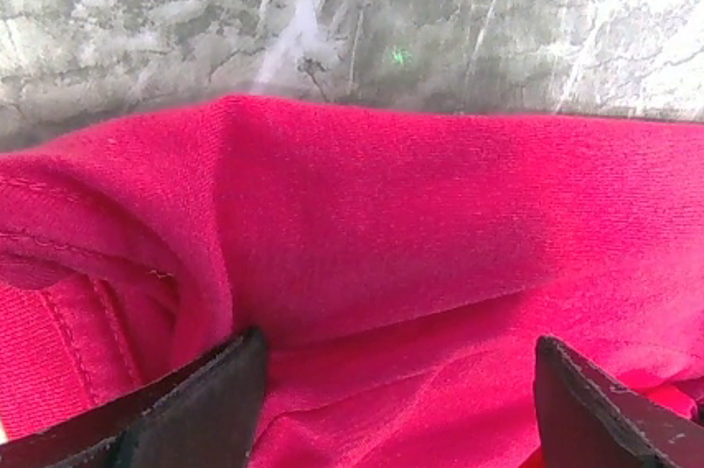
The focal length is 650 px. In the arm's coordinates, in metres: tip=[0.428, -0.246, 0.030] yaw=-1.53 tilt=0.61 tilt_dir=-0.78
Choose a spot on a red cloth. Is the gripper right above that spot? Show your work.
Red cloth: at (403, 251)
Going straight down, the gripper lands at: (390, 341)
Gap right in the picture ≈ 0.003 m
Gap up in the picture ≈ 0.023 m
Picture right, in the arm's axes = (cos(yaw), sin(yaw)) = (cos(-1.53), sin(-1.53)) = (0.041, -0.999)
Picture up, in the arm's axes = (-sin(yaw), cos(yaw)) = (0.999, 0.041)
Move = gap right · picture right + gap up · picture up = 0.003 · (0.041, -0.999) + 0.023 · (0.999, 0.041) = (0.023, -0.002) m
Target = tip + move = (0.428, -0.246) + (0.023, -0.002) = (0.451, -0.248) m
Length of the move = √(0.023² + (-0.002)²) = 0.023 m
Lined up (within 0.02 m)? 0.023 ≥ 0.02, so no
